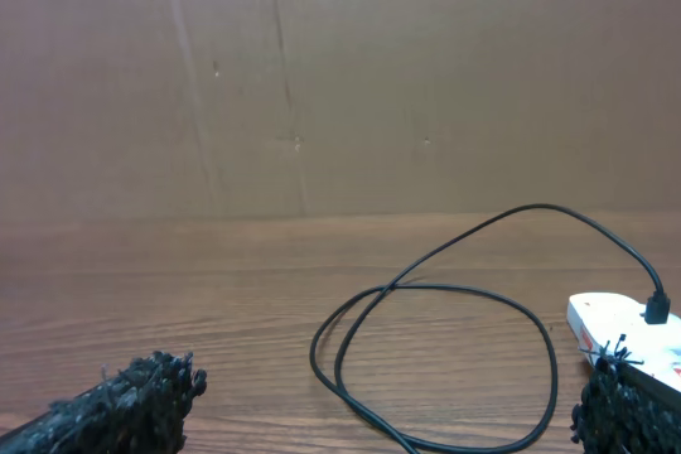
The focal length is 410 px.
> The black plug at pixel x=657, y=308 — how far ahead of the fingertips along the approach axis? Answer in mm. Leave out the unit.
166
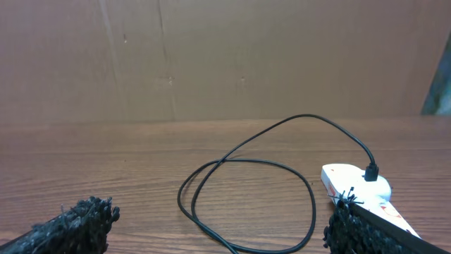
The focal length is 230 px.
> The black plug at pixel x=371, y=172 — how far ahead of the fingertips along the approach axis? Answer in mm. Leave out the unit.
166
